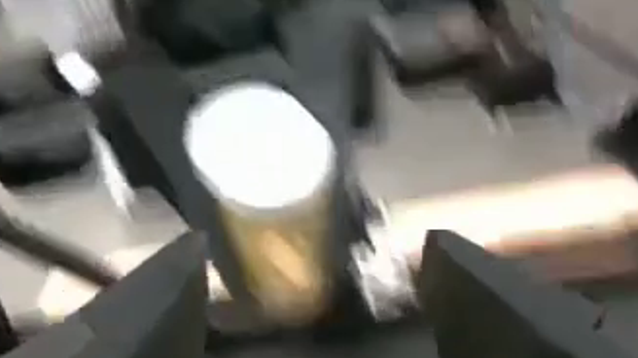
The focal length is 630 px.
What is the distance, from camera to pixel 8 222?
572 millimetres

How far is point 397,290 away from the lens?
2.184 ft

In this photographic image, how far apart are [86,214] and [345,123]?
2630mm

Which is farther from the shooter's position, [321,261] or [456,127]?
[456,127]

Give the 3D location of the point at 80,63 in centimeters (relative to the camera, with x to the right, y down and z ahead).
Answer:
(-7.7, -3.7, 19.5)

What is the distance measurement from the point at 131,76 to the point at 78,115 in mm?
32

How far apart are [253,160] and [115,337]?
67 mm

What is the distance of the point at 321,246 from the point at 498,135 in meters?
2.648

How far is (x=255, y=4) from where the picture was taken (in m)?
0.194

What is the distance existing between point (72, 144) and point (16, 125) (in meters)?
0.021

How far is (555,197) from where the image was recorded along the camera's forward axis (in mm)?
800

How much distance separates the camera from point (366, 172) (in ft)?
8.565

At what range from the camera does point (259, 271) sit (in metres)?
0.155

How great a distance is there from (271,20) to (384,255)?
1.798 ft

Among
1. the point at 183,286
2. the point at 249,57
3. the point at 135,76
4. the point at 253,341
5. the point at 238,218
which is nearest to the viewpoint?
the point at 183,286

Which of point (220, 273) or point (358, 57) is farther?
point (358, 57)

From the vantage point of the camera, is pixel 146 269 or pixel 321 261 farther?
pixel 321 261

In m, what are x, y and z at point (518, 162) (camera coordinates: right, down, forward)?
(0.750, -0.067, 2.490)

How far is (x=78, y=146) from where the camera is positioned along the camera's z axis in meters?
0.215

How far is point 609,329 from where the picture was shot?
74 mm

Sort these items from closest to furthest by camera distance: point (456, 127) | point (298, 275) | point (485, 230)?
point (298, 275) → point (485, 230) → point (456, 127)

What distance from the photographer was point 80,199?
107.99 inches

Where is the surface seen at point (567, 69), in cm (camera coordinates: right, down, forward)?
(116.9, -52.8, 310.6)
